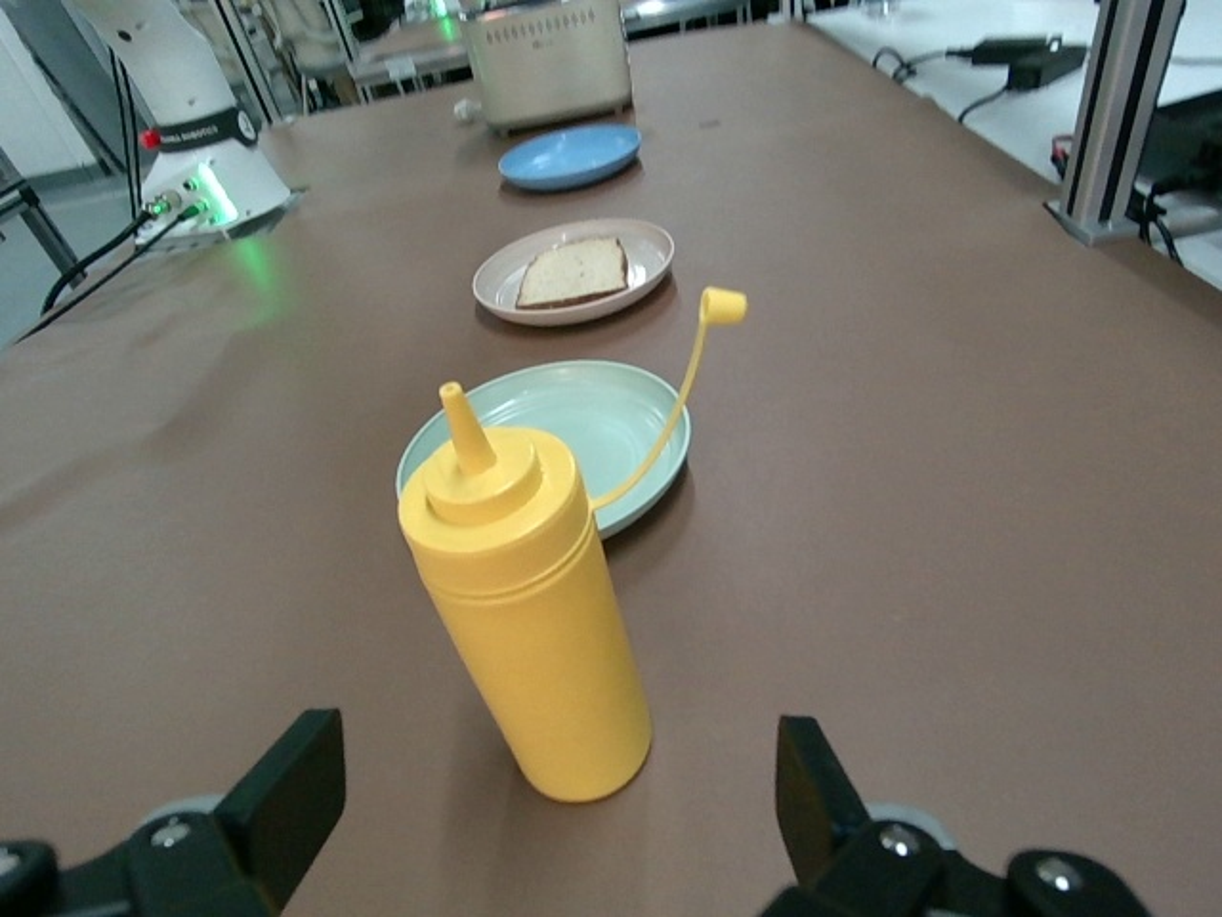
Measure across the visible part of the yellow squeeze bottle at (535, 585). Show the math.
Real span ≈ 5.9 cm
Edges: (443, 622), (604, 558)
Span in the image = √((604 - 443)² + (622 - 558)²) = 173 px
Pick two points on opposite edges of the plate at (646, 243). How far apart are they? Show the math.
Real span ≈ 19.4 cm
Edges: (474, 293), (672, 253)
Span in the image = √((672 - 474)² + (293 - 253)²) = 202 px
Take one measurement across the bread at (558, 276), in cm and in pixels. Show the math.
Real span ≈ 10.7 cm
Edges: (519, 286), (626, 259)
Span in the image = √((626 - 519)² + (286 - 259)²) = 110 px
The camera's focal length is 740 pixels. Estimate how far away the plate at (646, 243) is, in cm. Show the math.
Distance = focal length × real span / span in the image = 740 × 19.4 / 202 = 71.1 cm
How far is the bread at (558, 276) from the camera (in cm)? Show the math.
Distance = focal length × real span / span in the image = 740 × 10.7 / 110 = 72.0 cm
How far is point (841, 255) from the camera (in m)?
0.683
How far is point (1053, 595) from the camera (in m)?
0.363
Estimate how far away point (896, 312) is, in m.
0.590
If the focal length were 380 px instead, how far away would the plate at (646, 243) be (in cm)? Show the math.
Distance = focal length × real span / span in the image = 380 × 19.4 / 202 = 36.5 cm
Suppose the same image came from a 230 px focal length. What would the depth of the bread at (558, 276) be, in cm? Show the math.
Distance = focal length × real span / span in the image = 230 × 10.7 / 110 = 22.4 cm
